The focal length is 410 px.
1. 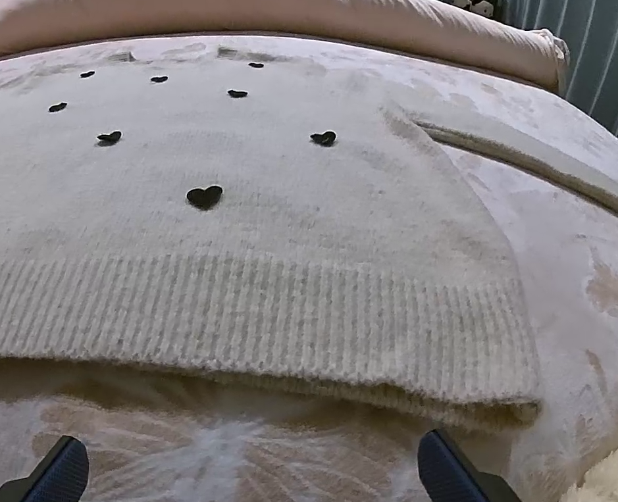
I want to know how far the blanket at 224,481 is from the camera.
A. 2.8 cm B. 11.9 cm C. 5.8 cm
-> B.
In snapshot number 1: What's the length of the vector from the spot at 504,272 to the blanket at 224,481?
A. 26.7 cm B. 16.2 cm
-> B.
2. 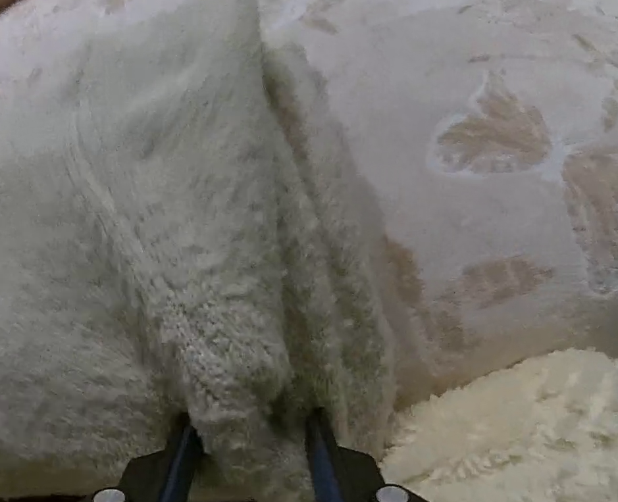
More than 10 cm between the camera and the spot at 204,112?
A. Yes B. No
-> A.
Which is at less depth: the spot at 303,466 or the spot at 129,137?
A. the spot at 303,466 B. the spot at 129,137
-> A.
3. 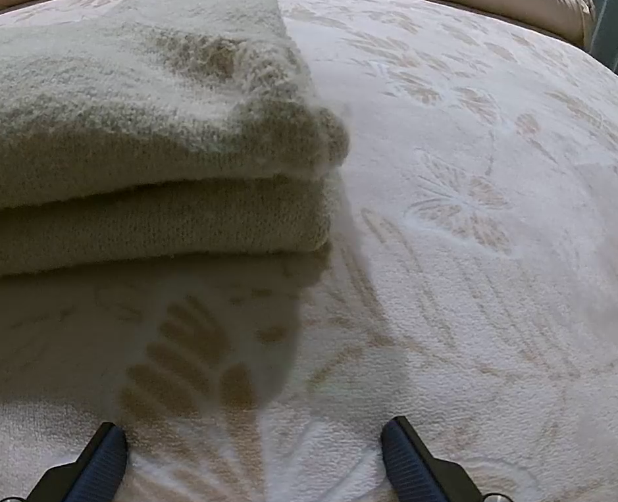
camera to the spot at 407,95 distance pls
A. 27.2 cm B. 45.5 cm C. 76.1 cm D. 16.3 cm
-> A.
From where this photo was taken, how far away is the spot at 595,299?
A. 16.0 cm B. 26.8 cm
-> A.
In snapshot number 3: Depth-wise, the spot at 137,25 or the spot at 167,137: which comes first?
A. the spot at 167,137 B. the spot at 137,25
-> A.
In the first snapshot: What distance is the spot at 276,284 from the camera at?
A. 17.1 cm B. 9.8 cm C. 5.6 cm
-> A.
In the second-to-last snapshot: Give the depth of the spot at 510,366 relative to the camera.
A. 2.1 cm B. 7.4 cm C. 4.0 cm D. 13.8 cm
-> D.
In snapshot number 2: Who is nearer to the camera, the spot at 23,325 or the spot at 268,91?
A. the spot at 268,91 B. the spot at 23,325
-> B.
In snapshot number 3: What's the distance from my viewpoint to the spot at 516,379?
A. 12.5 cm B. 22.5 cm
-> A.
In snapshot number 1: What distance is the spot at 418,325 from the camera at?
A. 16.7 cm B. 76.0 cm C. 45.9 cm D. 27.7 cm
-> A.
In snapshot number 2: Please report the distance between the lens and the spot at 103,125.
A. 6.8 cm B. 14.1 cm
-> B.
